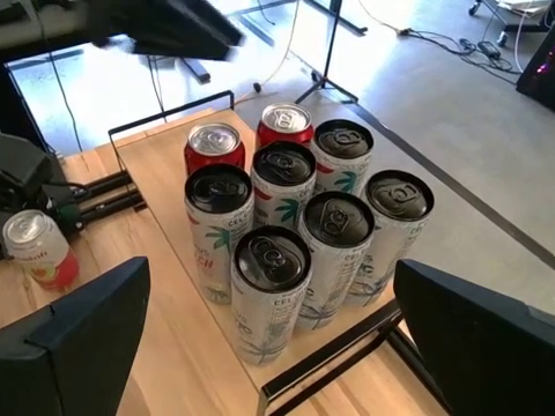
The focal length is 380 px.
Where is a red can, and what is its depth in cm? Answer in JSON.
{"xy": [214, 146], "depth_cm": 38.2}
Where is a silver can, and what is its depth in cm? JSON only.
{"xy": [399, 197], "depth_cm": 29.9}
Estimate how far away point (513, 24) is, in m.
2.78
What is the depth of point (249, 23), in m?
2.98
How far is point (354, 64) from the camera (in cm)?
264.9
